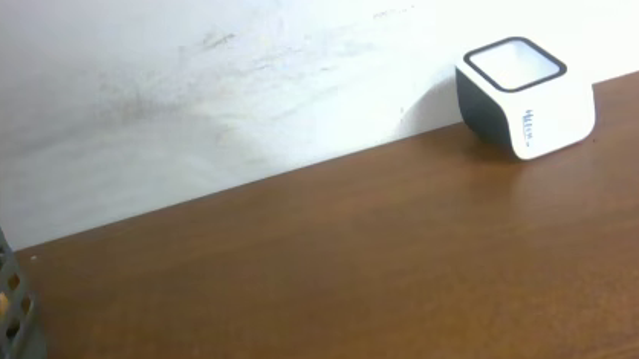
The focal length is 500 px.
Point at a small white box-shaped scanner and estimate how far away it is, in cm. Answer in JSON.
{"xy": [525, 97], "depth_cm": 46.5}
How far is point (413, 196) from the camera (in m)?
0.49
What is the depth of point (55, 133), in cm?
59.9
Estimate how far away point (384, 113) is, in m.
0.60
